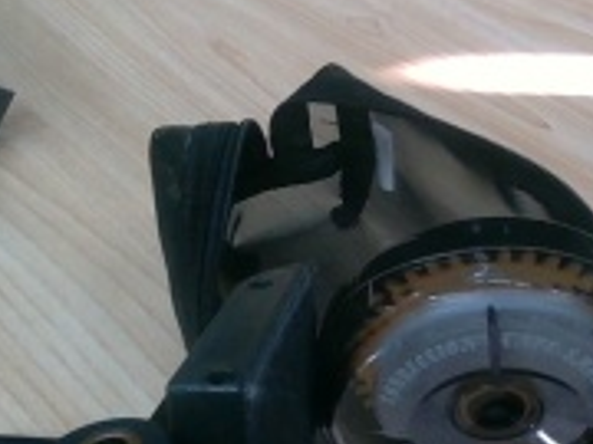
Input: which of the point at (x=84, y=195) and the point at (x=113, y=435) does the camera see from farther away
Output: My answer is the point at (x=84, y=195).
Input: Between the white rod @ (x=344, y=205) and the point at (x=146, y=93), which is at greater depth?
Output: I can't answer that: there isn't a white rod in the photo.
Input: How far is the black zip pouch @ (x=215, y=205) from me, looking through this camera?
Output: It's 179 mm away.
